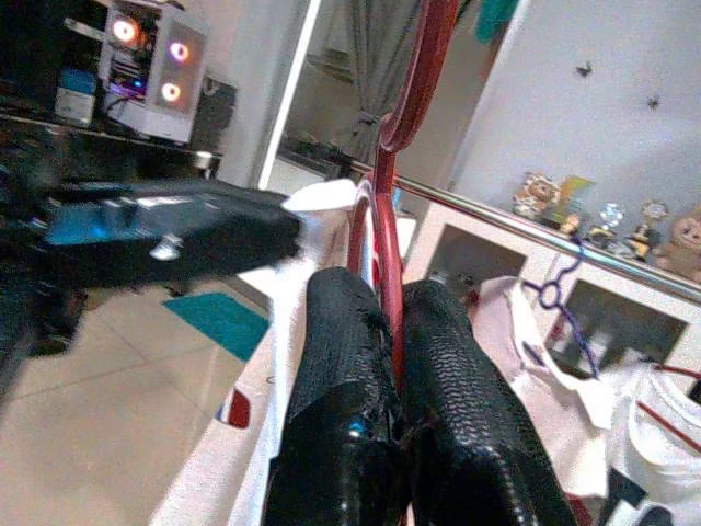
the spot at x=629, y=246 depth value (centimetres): 102.9
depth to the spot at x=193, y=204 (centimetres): 15.3
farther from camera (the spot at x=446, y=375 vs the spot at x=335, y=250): spot at x=335, y=250
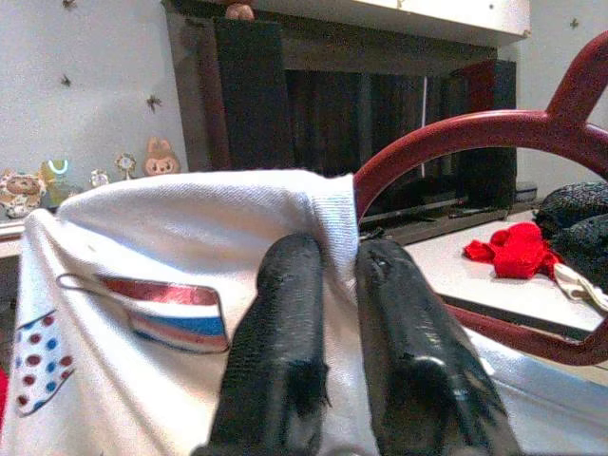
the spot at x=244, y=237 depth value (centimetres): 11.1
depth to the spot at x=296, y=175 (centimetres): 10.0
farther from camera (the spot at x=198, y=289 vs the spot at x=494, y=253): spot at x=494, y=253
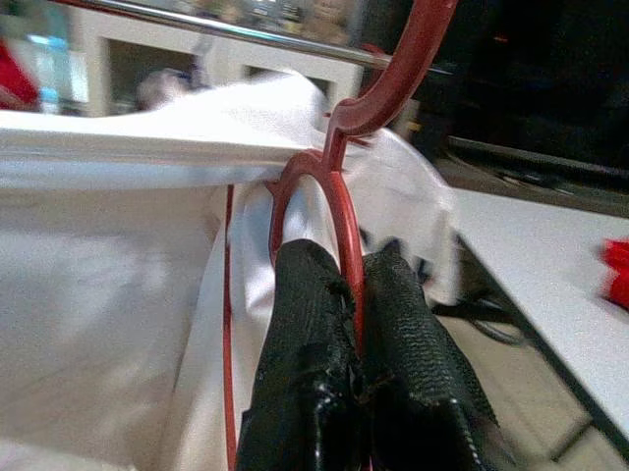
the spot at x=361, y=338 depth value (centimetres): 7.0
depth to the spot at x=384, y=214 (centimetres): 59.4
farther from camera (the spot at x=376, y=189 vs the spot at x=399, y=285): spot at x=376, y=189
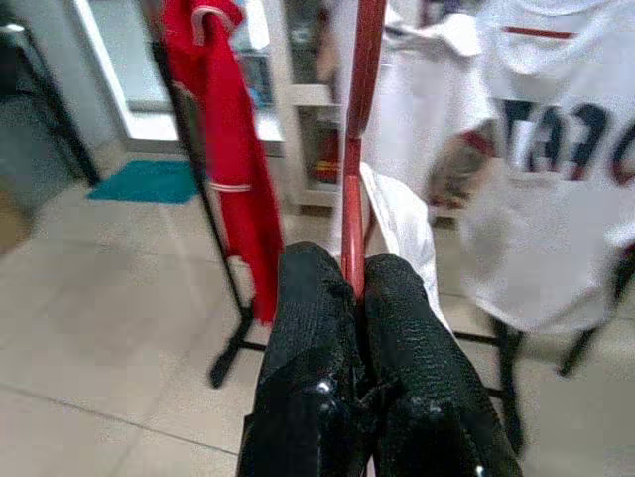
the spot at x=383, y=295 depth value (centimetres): 7.4
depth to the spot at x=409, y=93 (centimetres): 54.4
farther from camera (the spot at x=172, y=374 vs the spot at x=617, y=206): spot at x=172, y=374
